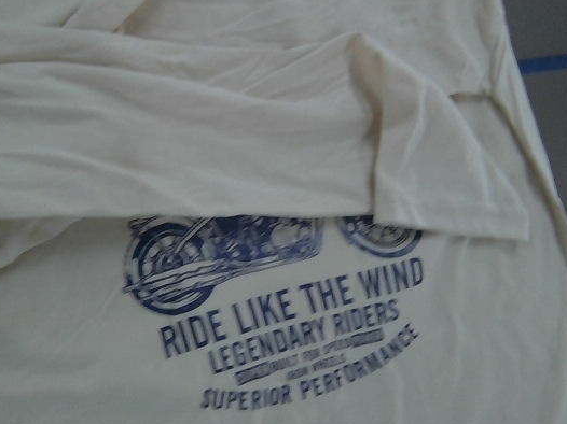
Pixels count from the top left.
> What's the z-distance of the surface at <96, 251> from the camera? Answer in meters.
0.260 m
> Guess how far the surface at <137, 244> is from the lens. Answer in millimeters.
266 mm
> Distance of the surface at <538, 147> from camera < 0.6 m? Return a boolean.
true
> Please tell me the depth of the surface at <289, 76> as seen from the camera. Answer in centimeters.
30.0 cm
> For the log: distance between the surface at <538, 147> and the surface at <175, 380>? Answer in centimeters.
26.7 cm
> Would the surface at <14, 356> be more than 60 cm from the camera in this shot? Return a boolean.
false
